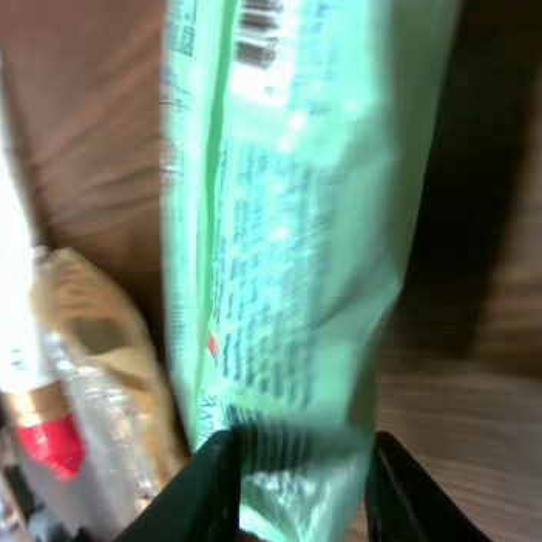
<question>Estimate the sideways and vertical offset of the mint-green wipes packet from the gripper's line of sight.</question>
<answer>right: 0.0 centimeters, up: 6.7 centimeters</answer>
